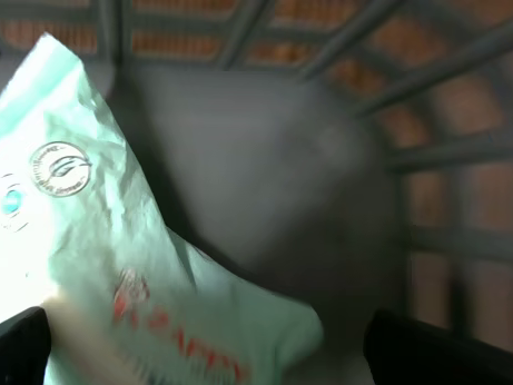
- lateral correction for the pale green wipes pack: Left by 4.7 cm.
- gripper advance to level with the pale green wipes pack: 1.3 cm.
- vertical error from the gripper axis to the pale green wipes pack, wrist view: Up by 2.3 cm.
